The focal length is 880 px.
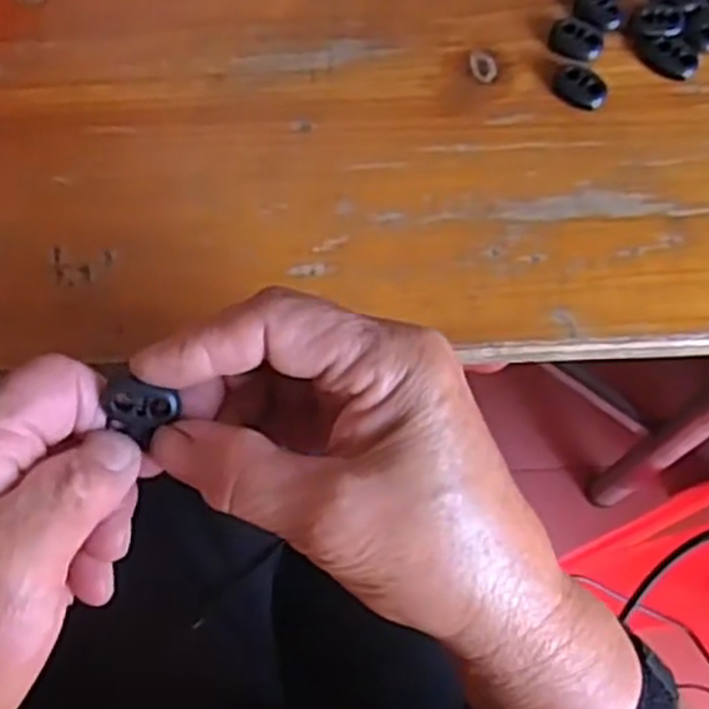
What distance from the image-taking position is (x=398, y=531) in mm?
228

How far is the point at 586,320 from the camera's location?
34.4 cm

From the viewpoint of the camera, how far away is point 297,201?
35.1 cm

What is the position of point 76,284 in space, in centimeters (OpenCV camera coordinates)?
(-10.5, -2.5, 33.4)

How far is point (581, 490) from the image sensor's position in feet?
3.671

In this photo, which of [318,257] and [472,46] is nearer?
[318,257]

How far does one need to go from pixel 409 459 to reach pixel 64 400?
9.8cm

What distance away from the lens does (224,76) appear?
0.370 metres

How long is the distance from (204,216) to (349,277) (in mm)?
60

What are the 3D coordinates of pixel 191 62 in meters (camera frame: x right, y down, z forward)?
(-0.066, -0.115, 0.373)

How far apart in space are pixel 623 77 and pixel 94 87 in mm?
213

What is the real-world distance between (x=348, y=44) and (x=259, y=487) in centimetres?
21.6

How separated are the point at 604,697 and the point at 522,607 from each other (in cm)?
4.2

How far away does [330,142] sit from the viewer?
14.30 inches

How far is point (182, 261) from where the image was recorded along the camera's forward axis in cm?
33.9

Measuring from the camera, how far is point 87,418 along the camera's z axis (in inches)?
9.89

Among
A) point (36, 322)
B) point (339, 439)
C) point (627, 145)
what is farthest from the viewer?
point (627, 145)

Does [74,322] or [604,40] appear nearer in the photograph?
[74,322]

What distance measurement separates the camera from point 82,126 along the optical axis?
1.167ft

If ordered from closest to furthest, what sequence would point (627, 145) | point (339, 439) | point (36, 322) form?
point (339, 439)
point (36, 322)
point (627, 145)

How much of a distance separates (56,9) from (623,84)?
0.762 ft

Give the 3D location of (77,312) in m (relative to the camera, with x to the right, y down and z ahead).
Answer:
(-0.104, -0.015, 0.331)

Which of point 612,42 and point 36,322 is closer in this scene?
point 36,322
